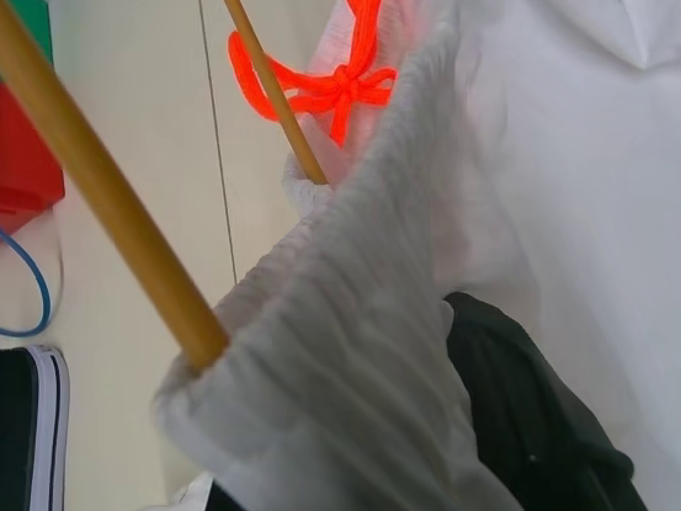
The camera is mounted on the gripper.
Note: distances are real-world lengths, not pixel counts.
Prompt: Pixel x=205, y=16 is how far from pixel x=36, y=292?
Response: Approximately 28.4 centimetres.

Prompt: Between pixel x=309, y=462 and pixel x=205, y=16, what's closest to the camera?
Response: The nearer one is pixel x=309, y=462.

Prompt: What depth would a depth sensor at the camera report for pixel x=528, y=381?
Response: Roughly 6.9 centimetres from the viewpoint.

